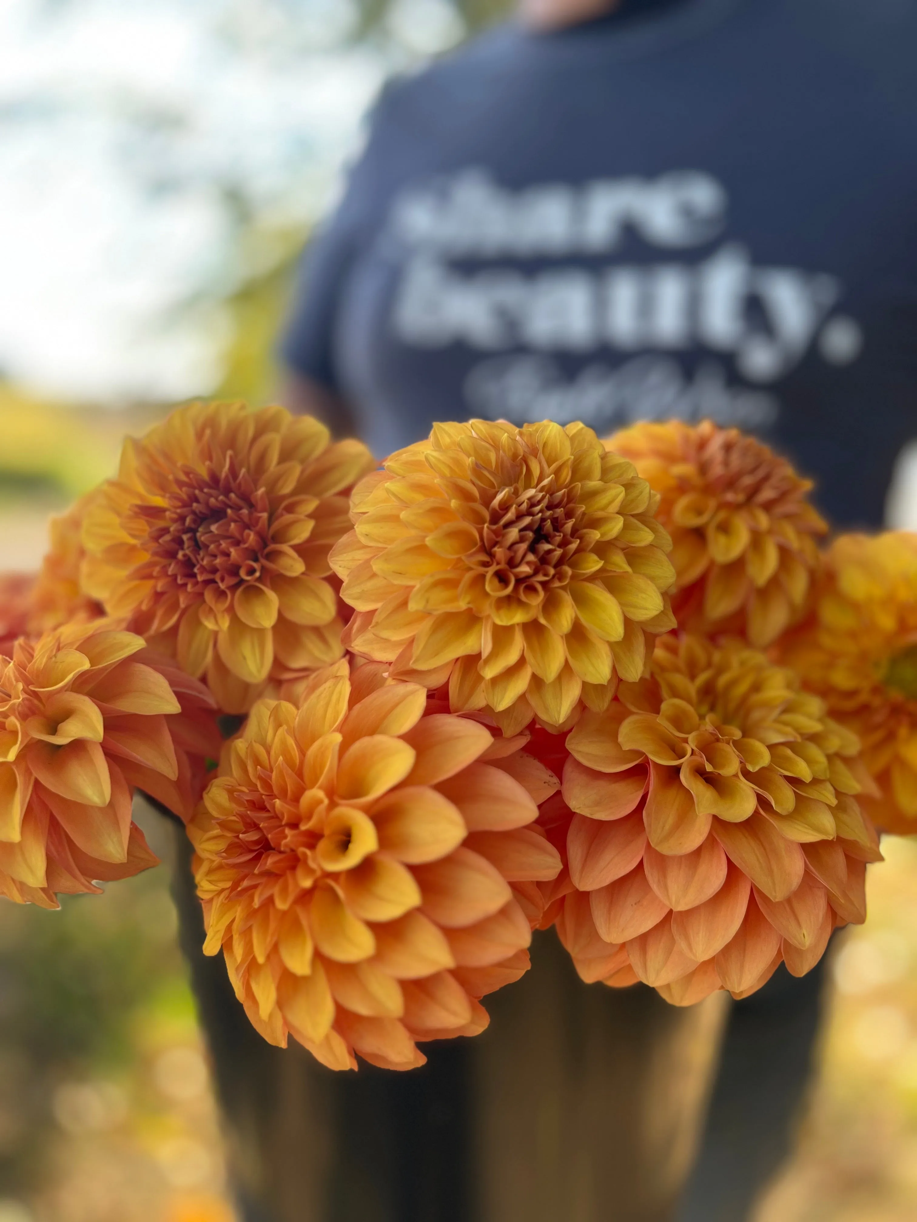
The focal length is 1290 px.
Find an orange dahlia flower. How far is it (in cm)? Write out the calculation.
Pixel: (368, 868)
Edges: (368, 1058), (372, 666)
Size in pixels = sqrt((372 - 368)^2 + (1058 - 666)^2) = 392 px
True size: about 9.5 cm
Distance = focal length * true size / size in pixels = 1290 * 9.5 / 392 = 31.3 cm
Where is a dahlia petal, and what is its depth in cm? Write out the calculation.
Pixel: (747, 951)
Edges: (730, 991), (763, 913)
Size in pixels = sqrt((763 - 730)^2 + (991 - 913)^2) = 85 px
True size: about 2.2 cm
Distance = focal length * true size / size in pixels = 1290 * 2.2 / 85 = 33.4 cm
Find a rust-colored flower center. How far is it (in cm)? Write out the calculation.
Pixel: (209, 529)
Edges: (160, 587), (251, 479)
Size in pixels = sqrt((251 - 160)^2 + (587 - 479)^2) = 141 px
True size: about 3.9 cm
Distance = focal length * true size / size in pixels = 1290 * 3.9 / 141 = 35.7 cm
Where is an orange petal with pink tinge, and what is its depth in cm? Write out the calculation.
Pixel: (713, 918)
Edges: (683, 951), (747, 879)
Size in pixels = sqrt((747 - 683)^2 + (951 - 879)^2) = 96 px
True size: about 2.4 cm
Distance = focal length * true size / size in pixels = 1290 * 2.4 / 96 = 32.2 cm
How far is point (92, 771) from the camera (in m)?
0.33
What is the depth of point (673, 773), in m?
0.34
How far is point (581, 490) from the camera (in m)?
0.33
